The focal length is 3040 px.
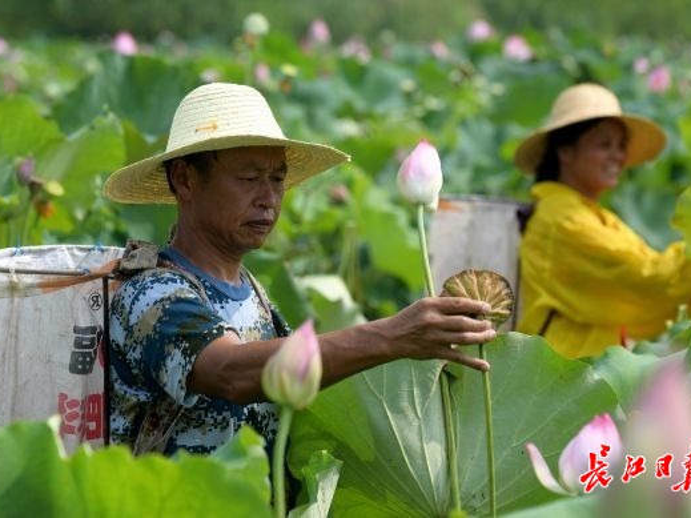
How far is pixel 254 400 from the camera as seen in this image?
416cm

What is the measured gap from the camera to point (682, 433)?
7.67 ft

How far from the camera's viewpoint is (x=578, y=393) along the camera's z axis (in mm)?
4459

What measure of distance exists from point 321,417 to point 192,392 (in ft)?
1.39

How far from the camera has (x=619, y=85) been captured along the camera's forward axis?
17.0 metres

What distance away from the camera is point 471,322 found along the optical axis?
3863 millimetres

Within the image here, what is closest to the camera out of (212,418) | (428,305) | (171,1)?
(428,305)

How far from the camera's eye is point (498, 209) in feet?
28.5

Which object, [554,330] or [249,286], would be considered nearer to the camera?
[249,286]

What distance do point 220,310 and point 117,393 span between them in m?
0.21

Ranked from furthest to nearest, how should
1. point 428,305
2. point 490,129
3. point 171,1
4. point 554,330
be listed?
point 171,1
point 490,129
point 554,330
point 428,305

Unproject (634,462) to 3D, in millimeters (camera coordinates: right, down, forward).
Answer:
(246, 173, 2586)

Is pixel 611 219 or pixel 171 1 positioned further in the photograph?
pixel 171 1

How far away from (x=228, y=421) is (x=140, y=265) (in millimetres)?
270

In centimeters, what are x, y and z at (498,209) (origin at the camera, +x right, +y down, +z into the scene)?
(44, -14, 870)

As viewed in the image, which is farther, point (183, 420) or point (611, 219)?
point (611, 219)

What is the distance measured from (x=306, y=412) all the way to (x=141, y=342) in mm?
354

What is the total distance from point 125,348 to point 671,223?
1.97 m

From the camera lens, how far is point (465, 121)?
13.3 metres

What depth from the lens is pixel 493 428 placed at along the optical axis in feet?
14.8

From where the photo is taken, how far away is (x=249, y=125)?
15.4 ft

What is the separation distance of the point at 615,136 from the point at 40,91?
23.0ft

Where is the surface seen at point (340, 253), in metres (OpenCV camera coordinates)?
(-0.02, -0.02, 10.75)
